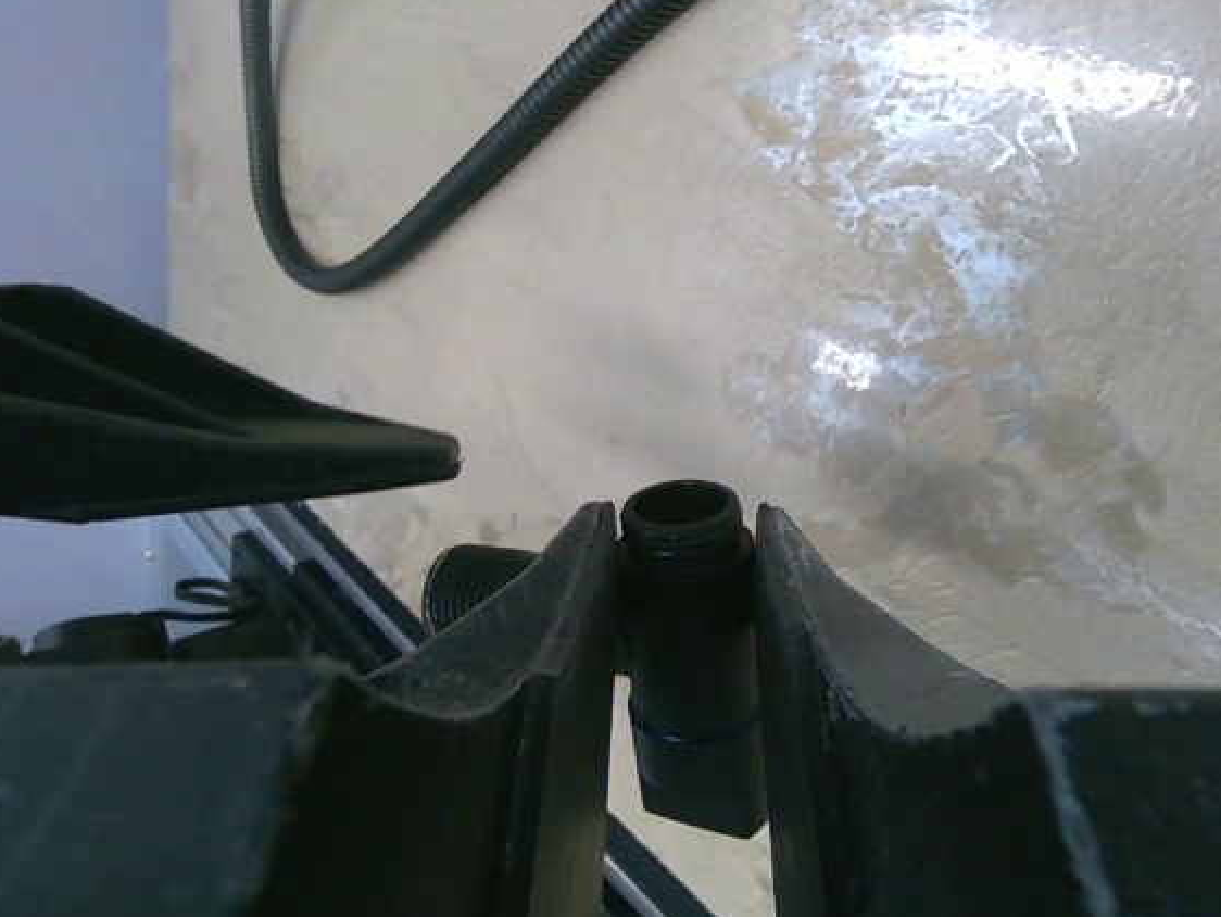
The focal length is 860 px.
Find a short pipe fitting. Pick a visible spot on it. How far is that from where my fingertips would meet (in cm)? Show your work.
Where the fingertips would meet: at (689, 524), depth ≈ 14.9 cm
Short pipe fitting: at (685, 648), depth ≈ 13.7 cm
Forward = object depth - fingertip depth = 13.7 - 14.9 = -1.2 cm
Right of the fingertips ≈ 0.0 cm
Down from the fingertips ≈ 1.8 cm
Distance = √(forward² + right² + down²) = √((-1.2)² + 0.0² + 1.8²) = 2.2 cm
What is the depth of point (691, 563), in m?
0.132
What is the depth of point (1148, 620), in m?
0.190
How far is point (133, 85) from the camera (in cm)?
56.0
